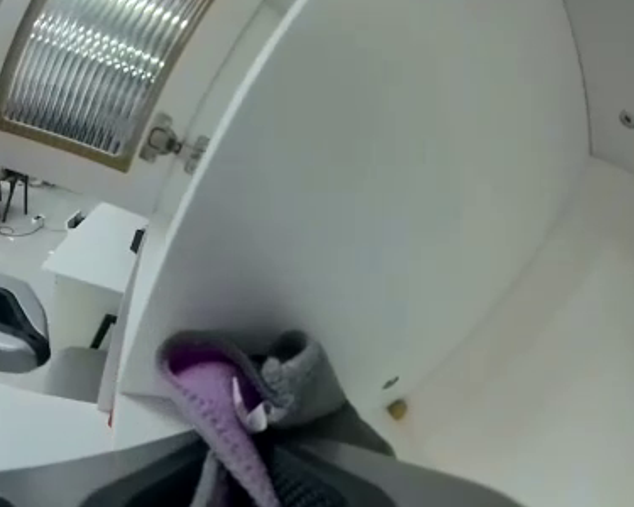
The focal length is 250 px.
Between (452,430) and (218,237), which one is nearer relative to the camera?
(218,237)

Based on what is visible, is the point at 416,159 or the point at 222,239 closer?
the point at 222,239

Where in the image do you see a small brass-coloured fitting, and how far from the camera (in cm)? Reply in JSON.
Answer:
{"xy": [394, 409], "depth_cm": 22.0}

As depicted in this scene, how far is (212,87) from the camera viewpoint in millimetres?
271

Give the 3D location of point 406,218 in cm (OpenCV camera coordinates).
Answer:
(3.5, -1.4, 10.3)

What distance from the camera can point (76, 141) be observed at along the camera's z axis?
21.7 cm

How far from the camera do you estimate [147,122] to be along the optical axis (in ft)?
0.826

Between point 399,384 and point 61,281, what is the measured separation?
1.111 meters

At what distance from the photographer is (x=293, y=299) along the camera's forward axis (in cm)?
9.6

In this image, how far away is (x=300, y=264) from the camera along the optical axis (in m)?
0.089

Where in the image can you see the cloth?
(220,384)

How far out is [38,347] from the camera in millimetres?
96

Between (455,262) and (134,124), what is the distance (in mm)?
344

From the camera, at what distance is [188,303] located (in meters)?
0.076

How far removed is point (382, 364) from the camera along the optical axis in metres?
0.163

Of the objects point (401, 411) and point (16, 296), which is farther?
point (401, 411)

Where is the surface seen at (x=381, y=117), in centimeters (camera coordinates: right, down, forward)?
(2.1, -4.1, 7.8)

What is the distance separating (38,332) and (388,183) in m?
0.228

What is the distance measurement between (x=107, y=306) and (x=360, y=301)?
106.7cm
